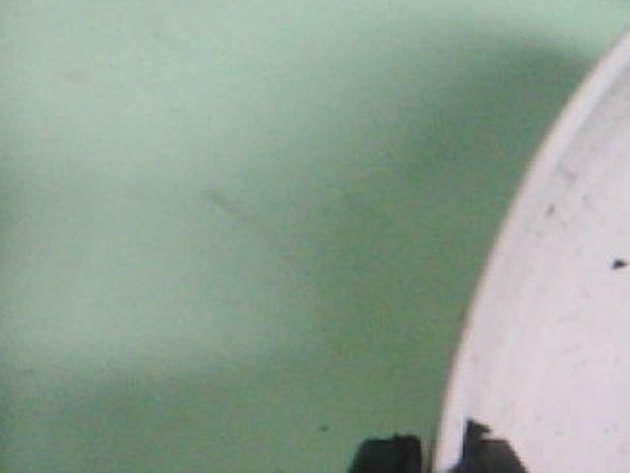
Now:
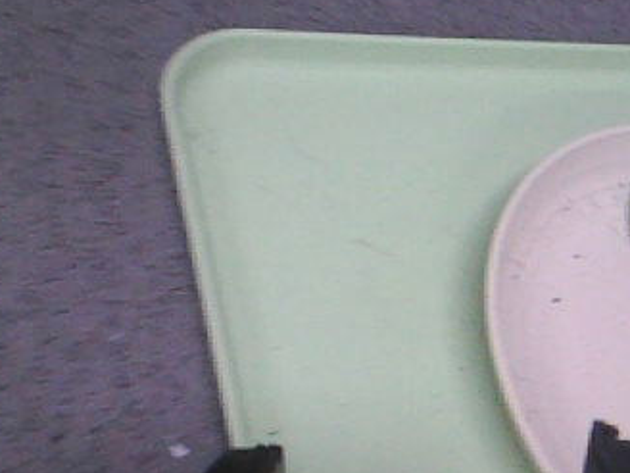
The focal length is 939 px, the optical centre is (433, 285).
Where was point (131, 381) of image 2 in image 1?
out of view
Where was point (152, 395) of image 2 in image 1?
out of view
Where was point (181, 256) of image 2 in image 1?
out of view
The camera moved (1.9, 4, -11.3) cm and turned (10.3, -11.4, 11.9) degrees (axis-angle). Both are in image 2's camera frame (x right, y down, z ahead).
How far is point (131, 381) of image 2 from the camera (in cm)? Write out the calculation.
Match in image 1: out of view, so can't triangulate
Depth by eye ≈ 27.6 cm
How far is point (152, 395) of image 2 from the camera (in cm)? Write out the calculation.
Match in image 1: out of view, so can't triangulate
Depth by eye ≈ 27.6 cm
